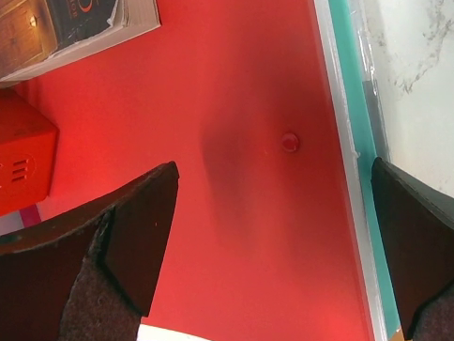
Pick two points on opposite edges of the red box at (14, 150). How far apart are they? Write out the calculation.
True size ≈ 7.8 cm
Edge pixels: (14, 92), (14, 210)
Size in the image = 210 − 92 = 118 px
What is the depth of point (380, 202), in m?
0.14
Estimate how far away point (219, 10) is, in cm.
15.3
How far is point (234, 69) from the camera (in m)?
0.15
